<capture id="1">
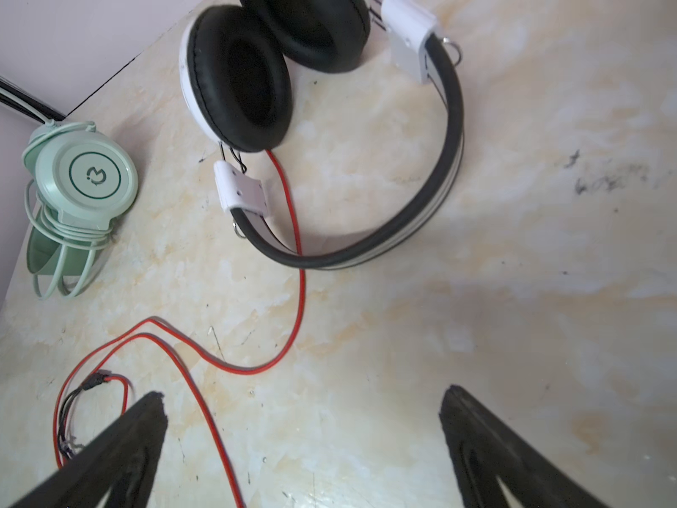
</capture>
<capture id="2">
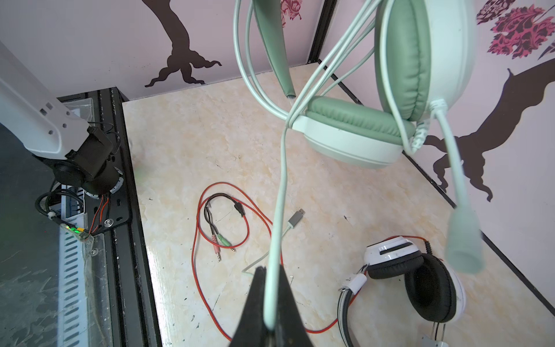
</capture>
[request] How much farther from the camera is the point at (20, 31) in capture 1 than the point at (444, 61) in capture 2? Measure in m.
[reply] 0.313
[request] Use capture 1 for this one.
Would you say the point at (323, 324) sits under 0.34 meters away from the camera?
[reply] Yes
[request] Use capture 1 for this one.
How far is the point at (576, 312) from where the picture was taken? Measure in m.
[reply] 0.147
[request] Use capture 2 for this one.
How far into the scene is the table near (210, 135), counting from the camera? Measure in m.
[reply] 0.535
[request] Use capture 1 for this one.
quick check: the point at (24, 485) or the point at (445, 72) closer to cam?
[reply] point at (445, 72)
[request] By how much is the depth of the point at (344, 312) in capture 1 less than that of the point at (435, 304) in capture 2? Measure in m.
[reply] 0.132
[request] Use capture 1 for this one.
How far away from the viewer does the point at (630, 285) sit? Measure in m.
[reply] 0.142
